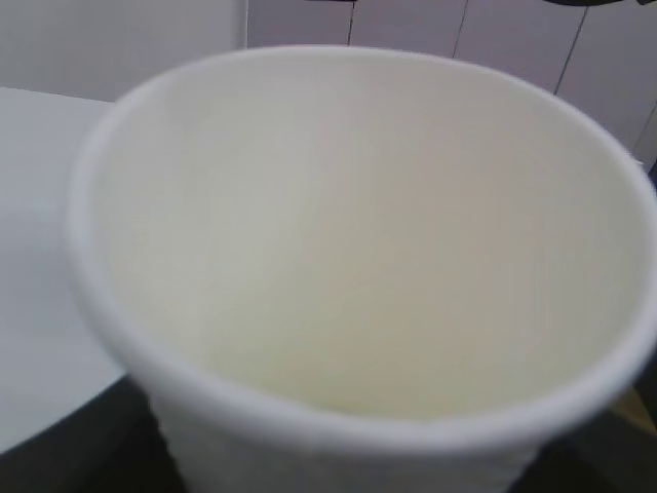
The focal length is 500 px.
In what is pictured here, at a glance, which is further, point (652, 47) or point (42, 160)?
point (652, 47)

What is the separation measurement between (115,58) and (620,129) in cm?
149.1

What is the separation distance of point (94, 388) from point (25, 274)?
0.341 feet

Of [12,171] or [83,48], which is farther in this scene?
[83,48]

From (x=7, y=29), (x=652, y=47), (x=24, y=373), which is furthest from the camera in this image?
(x=652, y=47)

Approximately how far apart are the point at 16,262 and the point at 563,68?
64.39 inches

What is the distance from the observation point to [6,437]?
223 millimetres

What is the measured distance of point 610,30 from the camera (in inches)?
58.31

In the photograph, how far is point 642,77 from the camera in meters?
1.52

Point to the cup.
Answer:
(359, 236)

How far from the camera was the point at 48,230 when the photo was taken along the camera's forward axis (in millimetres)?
346

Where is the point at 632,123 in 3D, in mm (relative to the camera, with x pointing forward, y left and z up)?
(1597, -953, 332)

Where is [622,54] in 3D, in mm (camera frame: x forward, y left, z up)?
(1503, -867, 516)

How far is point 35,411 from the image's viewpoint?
0.768 feet

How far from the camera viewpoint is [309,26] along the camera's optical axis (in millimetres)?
1562

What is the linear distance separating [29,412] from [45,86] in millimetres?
705

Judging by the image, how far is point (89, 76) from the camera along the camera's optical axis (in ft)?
2.78

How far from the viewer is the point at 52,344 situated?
0.27 metres
